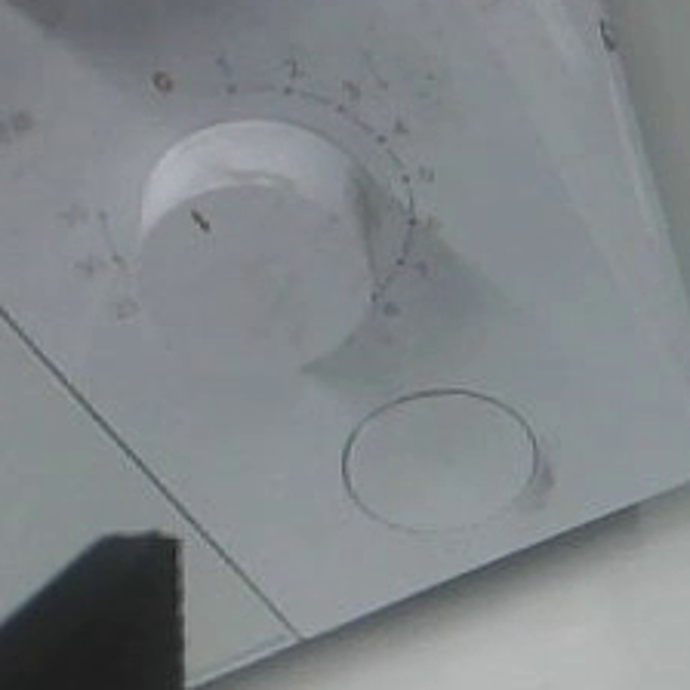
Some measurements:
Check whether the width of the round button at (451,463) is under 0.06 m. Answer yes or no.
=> Yes
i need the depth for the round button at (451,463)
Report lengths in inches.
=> Approximately 11.1 in
